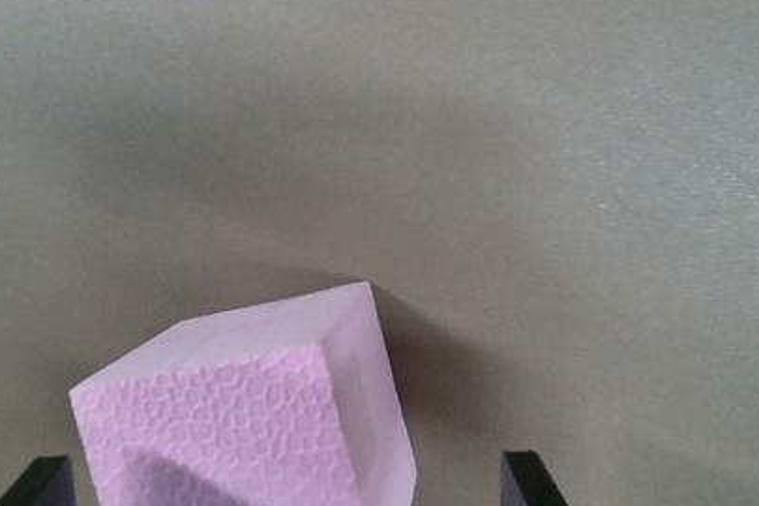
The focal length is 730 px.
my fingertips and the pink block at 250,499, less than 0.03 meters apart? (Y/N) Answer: Y.
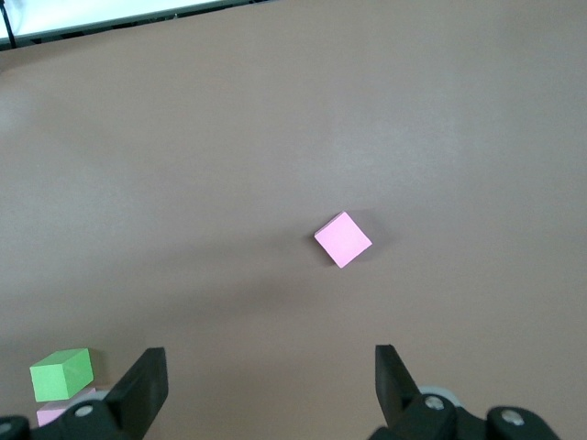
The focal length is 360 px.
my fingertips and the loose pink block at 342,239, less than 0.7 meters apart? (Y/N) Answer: Y.
